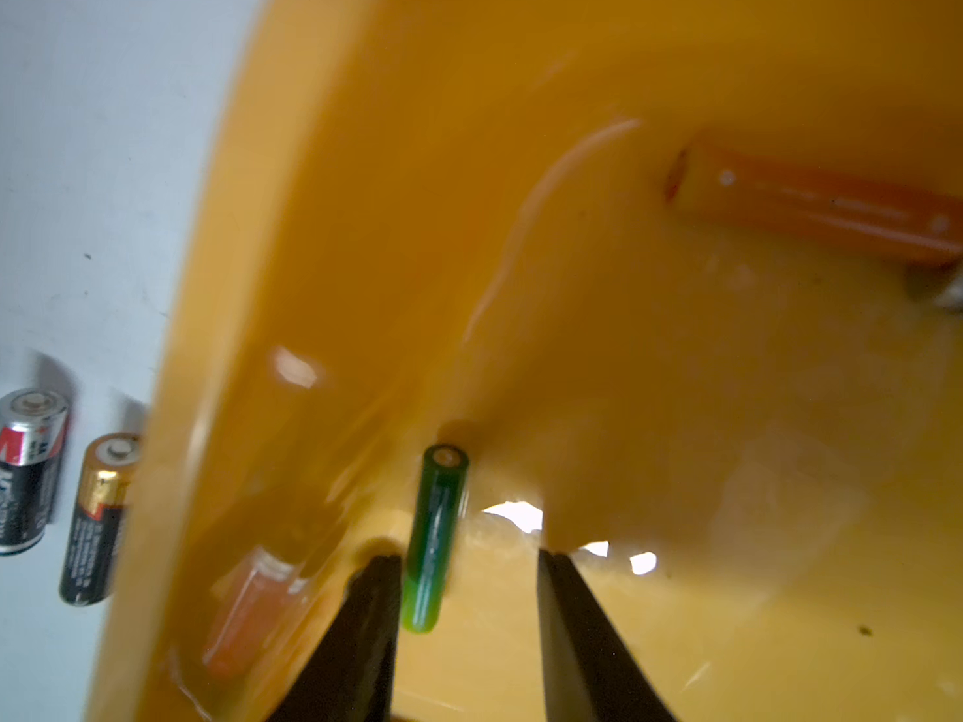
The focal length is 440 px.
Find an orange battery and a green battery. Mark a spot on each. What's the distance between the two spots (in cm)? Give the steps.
Orange battery: at (819, 211), depth ≈ 7.2 cm
Green battery: at (435, 536), depth ≈ 10.0 cm
Offset across the image ≈ 9.0 cm
Depth offset = 10.0 - 7.2 = 2.8 cm
Distance = √(offset across the image² + depth offset²) = √(9.0² + 2.8²) = 9.4 cm
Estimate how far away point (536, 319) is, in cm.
9.2
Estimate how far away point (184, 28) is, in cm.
8.5
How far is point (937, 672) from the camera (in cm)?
9.5
